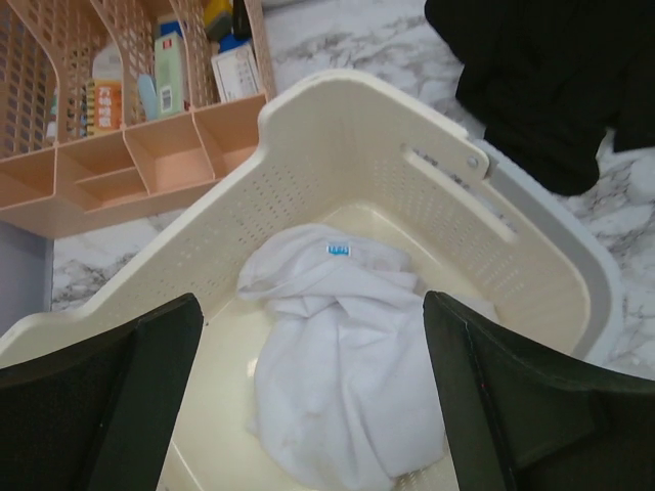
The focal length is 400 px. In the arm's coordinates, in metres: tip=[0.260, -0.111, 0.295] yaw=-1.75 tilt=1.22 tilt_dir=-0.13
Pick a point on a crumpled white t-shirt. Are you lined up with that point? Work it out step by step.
Crumpled white t-shirt: pixel (338, 378)
Where the gripper would land if lowered straight down: (356, 355)
Gap right in the image ≈ -0.017 m
Gap up in the image ≈ -0.020 m
Image right, in the arm's axes = (cos(yaw), sin(yaw)) = (cos(-1.75), sin(-1.75)) = (-0.178, -0.984)
Image up, in the arm's axes = (-sin(yaw), cos(yaw)) = (0.984, -0.178)
Move = gap right * image right + gap up * image up = -0.017 * (-0.178, -0.984) + (-0.020) * (0.984, -0.178) = (-0.017, 0.020) m
Goal = tip + move = (0.260, -0.111) + (-0.017, 0.020) = (0.243, -0.091) m
Distance to move = sqrt((-0.017)^2 + 0.020^2) = 0.026 m
Lined up (within 0.02 m)? 0.026 >= 0.02, so no
